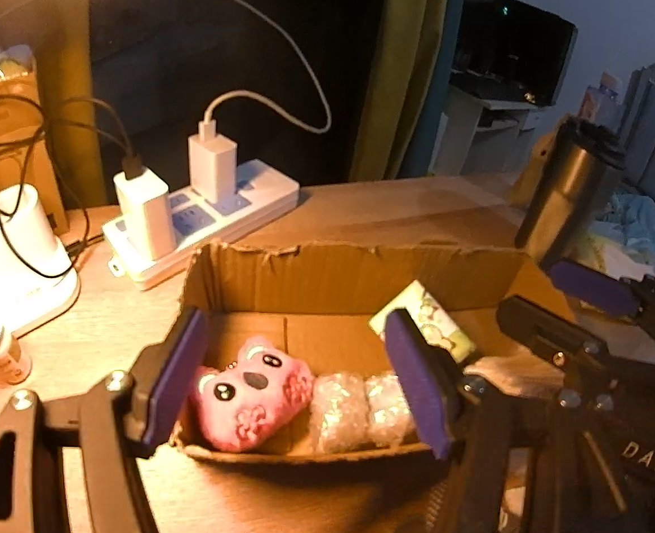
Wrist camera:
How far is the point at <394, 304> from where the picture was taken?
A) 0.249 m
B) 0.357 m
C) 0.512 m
A
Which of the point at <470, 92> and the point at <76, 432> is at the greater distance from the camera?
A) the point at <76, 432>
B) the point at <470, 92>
B
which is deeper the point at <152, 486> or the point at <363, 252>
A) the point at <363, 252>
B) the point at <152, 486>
A
